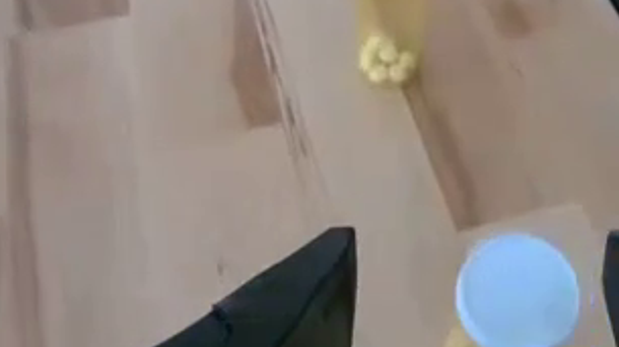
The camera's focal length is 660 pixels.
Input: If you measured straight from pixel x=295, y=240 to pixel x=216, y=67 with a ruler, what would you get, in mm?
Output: Estimated: 74 millimeters.
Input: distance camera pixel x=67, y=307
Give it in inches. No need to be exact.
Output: It's 8 inches away.
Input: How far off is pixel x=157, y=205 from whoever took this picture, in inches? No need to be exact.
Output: That's 9 inches.
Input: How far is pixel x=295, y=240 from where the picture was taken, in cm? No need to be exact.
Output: Depth: 21 centimeters.
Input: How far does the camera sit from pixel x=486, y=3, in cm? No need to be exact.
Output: 25 centimeters, roughly.
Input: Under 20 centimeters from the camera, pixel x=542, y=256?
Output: Yes.
